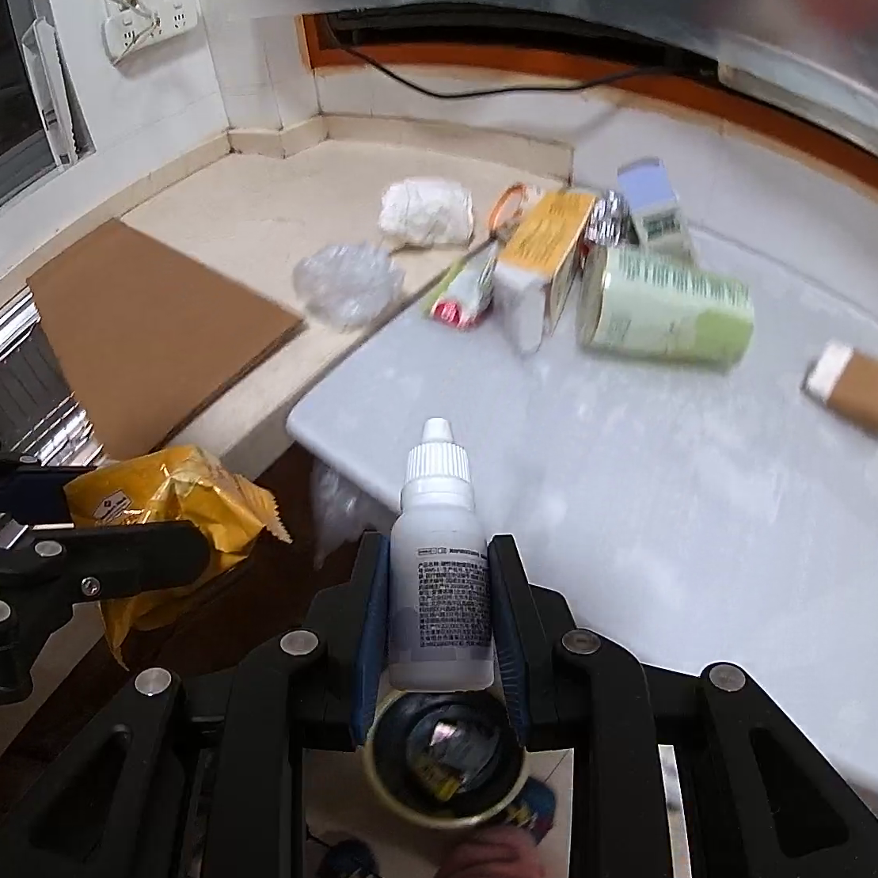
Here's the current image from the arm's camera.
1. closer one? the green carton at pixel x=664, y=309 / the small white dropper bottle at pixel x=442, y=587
The small white dropper bottle.
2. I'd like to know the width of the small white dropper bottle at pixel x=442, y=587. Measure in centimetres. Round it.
Something like 2 centimetres.
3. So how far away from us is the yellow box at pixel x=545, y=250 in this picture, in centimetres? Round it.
Roughly 30 centimetres.
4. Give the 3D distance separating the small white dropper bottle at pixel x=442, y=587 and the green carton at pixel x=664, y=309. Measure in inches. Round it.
Straight line: 10 inches.
